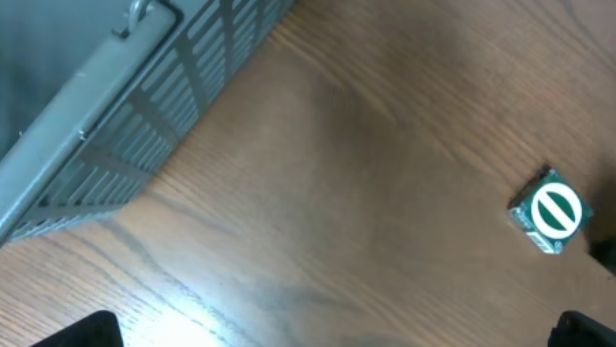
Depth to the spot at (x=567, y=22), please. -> approximately 50.1 centimetres
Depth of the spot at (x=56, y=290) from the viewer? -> approximately 41.4 centimetres
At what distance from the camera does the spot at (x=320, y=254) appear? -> approximately 43.9 centimetres
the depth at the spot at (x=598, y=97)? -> approximately 49.2 centimetres
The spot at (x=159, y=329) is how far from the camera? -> approximately 41.7 centimetres
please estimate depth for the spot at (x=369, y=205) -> approximately 45.0 centimetres
